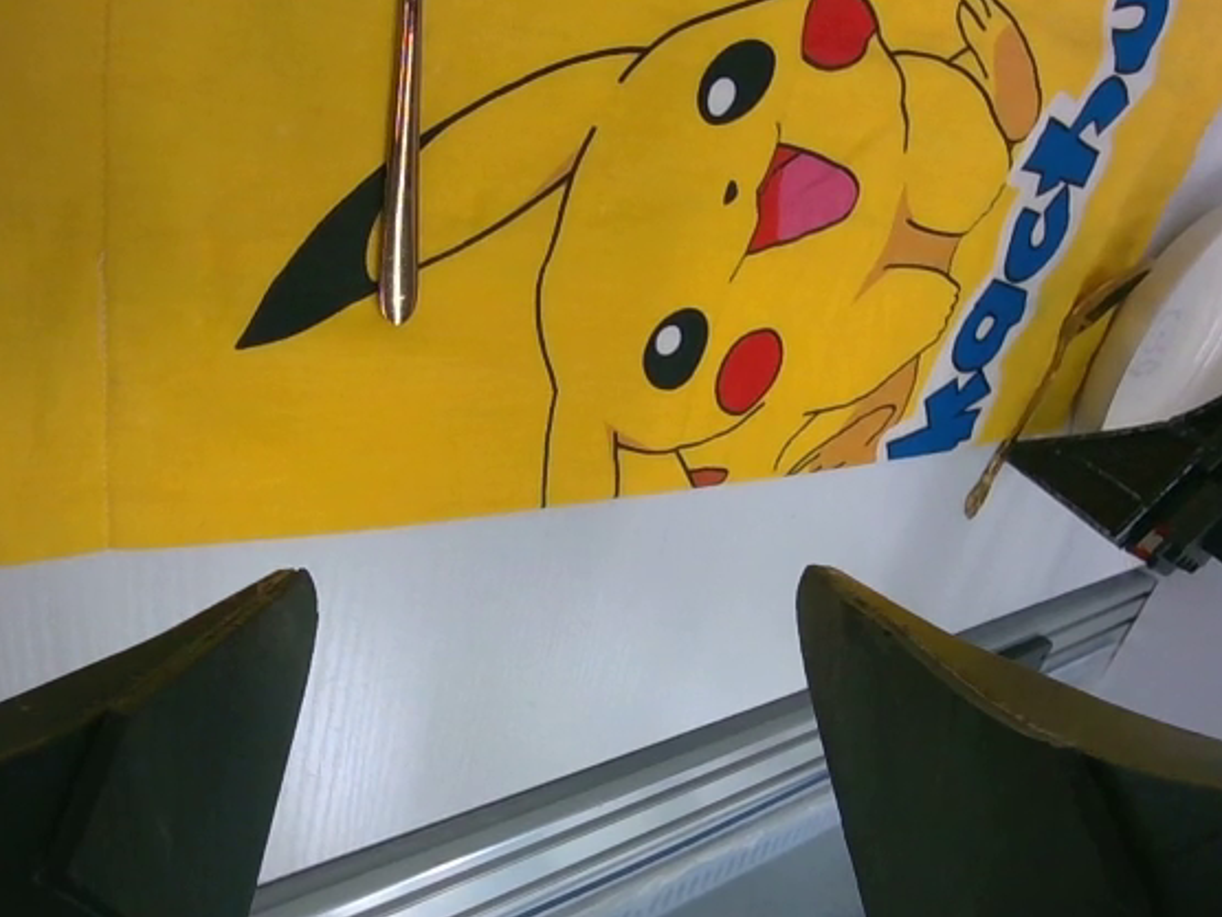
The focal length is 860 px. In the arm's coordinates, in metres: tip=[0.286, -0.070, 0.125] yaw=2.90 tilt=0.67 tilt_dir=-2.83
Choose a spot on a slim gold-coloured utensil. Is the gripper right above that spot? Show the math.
Slim gold-coloured utensil: pixel (401, 170)
Spot straight below the gripper: (321, 374)
Offset right in the picture ≈ 0.027 m
Offset up in the picture ≈ 0.050 m
Picture right, in the arm's axes = (cos(yaw), sin(yaw)) = (cos(2.90), sin(2.90)) = (-0.971, 0.239)
Picture up, in the arm's axes = (-sin(yaw), cos(yaw)) = (-0.239, -0.971)
Move = offset right · picture right + offset up · picture up = 0.027 · (-0.971, 0.239) + 0.050 · (-0.239, -0.971) = (-0.038, -0.042) m
Goal = tip + move = (0.286, -0.070) + (-0.038, -0.042) = (0.248, -0.112) m
Length of the move = √((-0.038)² + (-0.042)²) = 0.057 m
Lined up (within 0.02 m)? 0.057 ≥ 0.02, so no
